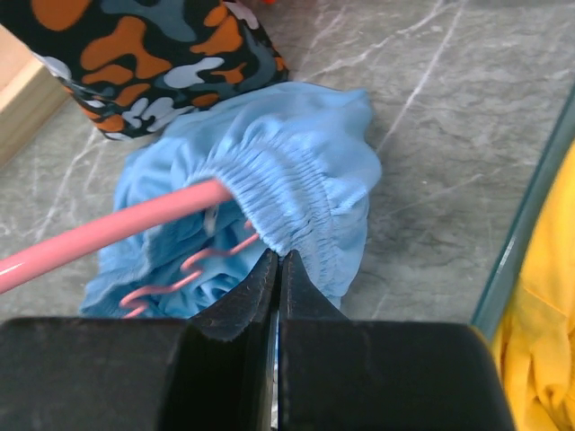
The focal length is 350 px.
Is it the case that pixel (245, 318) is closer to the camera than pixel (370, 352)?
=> no
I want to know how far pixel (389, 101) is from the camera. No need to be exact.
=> 32 cm
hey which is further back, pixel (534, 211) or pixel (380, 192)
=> pixel (380, 192)
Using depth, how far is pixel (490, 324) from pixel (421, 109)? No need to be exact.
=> 19 cm
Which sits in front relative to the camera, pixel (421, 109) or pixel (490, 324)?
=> pixel (490, 324)
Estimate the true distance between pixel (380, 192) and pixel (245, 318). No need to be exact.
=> 26 cm
